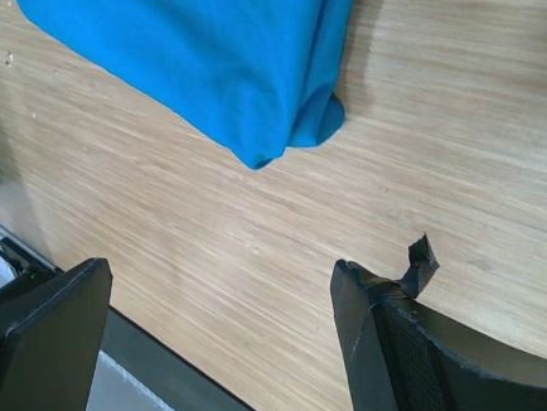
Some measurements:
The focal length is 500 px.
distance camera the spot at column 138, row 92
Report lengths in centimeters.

30.4

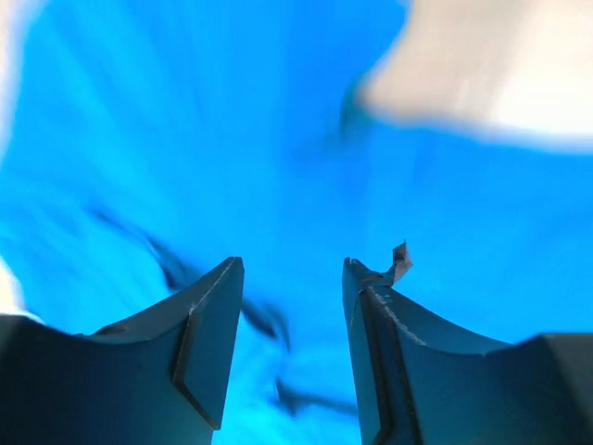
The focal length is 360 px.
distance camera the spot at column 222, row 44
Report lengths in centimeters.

18.5

